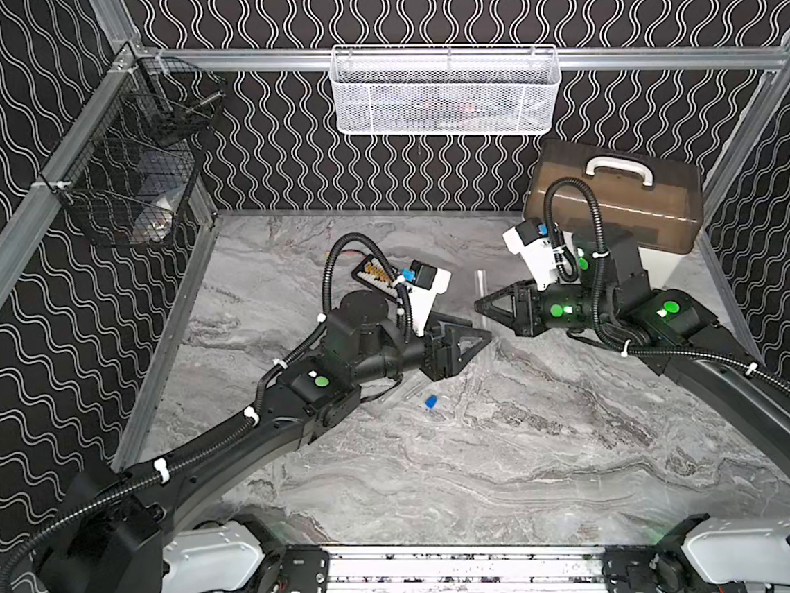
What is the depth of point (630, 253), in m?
0.565
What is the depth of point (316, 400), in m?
0.570
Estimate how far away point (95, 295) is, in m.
0.858
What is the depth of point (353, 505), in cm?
82.9
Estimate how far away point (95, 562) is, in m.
0.432
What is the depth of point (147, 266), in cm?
102.2
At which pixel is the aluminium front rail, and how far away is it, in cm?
(357, 580), 77.2 cm
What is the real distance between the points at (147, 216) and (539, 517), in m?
0.790
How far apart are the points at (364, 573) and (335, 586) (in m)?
0.046
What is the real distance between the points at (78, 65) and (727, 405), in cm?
101.3
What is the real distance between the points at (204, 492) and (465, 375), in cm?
57.3
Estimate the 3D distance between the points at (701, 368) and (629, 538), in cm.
44.7
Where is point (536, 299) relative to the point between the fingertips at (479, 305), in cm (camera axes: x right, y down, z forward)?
6.4, -1.3, -7.9
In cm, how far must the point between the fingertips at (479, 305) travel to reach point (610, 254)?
22.4
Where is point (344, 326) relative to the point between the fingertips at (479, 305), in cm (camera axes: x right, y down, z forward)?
-16.5, 1.2, -16.0
